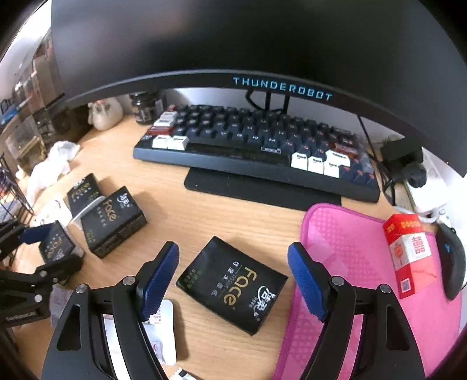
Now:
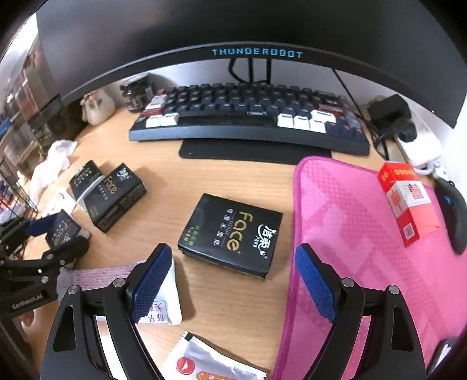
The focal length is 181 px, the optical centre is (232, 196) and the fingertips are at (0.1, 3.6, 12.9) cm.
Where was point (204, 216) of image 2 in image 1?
[208, 262]
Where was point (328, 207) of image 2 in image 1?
[332, 260]
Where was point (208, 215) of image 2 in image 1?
[212, 262]
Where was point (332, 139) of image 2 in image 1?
[344, 184]
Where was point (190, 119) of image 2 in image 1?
[200, 146]
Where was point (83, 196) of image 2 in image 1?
[80, 215]
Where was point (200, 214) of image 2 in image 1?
[205, 259]
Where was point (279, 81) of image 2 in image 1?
[296, 113]
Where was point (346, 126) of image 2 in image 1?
[359, 170]
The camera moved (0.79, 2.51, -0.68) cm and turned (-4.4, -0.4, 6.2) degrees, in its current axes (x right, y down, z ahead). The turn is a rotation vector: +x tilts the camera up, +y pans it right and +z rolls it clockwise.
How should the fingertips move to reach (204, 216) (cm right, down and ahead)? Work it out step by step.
Match in image 1: (208, 262)
Lens distortion: too large to triangulate
Depth by eye ≈ 12.3 cm
Right of the camera = (x - centre x) * depth / focal length = (204 - 232) * 12.3 / 181 = -1.9 cm
Down from the camera = (y - centre y) * depth / focal length = (216 - 196) * 12.3 / 181 = 1.4 cm
Offset = (right, down, depth) - fingertips = (-1.9, 1.4, 12.3) - (0.1, 3.6, 12.9) = (-2.0, -2.2, -0.6) cm
Between the fingers? no
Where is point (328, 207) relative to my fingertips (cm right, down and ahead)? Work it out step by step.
Match in image 1: (332, 260)
Lens distortion: too large to triangulate
Depth by eye ≈ 13.8 cm
Right of the camera ≈ 8.2 cm
Down from the camera ≈ 0.9 cm
Offset = (right, down, depth) - fingertips = (8.2, 0.9, 13.8) - (0.1, 3.6, 12.9) = (8.1, -2.7, 0.9) cm
Between the fingers? no
